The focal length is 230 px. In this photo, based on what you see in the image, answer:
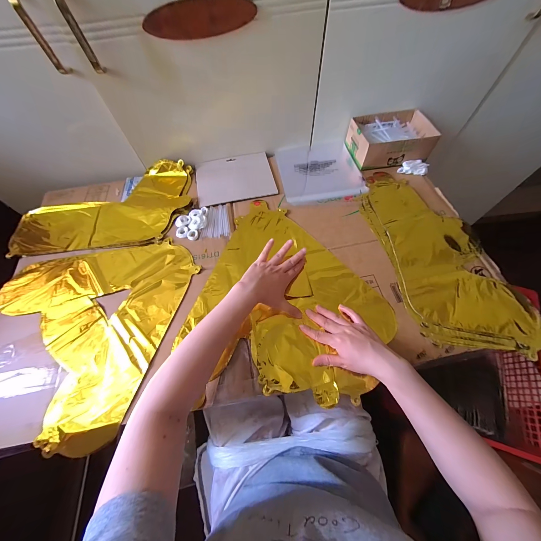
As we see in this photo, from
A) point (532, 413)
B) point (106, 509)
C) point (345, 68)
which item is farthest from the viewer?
point (532, 413)

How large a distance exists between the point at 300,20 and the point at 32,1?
47.8 centimetres

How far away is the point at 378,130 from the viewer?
59.7 cm

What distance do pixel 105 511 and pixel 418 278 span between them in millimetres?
537

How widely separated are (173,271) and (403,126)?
0.686 m

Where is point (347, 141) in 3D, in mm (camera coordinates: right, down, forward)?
(214, -356, 631)

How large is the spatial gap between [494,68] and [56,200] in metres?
1.139

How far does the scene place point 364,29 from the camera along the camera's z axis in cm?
51.3

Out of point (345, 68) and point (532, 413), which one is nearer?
point (345, 68)

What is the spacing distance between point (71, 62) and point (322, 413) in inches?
33.65

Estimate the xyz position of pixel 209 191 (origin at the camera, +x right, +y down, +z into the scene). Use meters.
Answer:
(-0.158, -0.205, 0.593)

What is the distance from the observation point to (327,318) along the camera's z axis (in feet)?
1.353

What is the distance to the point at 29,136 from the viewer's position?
3.132 feet

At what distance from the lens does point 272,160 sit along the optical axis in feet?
2.086

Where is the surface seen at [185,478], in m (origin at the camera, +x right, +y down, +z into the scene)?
(-0.269, 0.656, 0.721)

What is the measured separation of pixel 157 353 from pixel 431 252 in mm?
559

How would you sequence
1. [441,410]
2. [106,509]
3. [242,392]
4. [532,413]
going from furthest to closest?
[532,413]
[242,392]
[441,410]
[106,509]

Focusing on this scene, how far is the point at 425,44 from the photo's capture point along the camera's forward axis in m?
0.533

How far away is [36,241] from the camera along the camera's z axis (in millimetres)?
570

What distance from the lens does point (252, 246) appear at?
0.496 metres

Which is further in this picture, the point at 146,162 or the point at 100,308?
the point at 146,162

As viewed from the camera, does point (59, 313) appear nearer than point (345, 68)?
Yes

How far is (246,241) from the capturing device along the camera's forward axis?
50.5 cm
